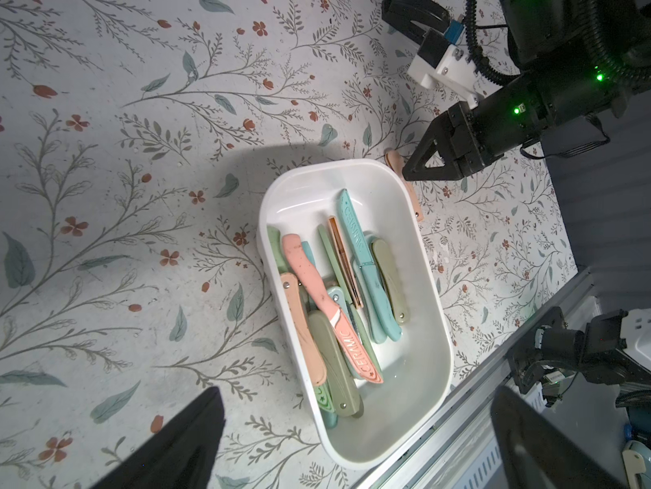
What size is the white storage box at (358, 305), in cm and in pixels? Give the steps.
Actual size ≈ 24.4 cm
Edges: (316, 164), (400, 444)
Size in pixels = √((400 − 316)² + (444 − 164)²) = 292 px
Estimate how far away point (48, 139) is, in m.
0.200
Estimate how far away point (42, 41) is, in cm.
20.6
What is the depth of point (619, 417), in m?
0.633
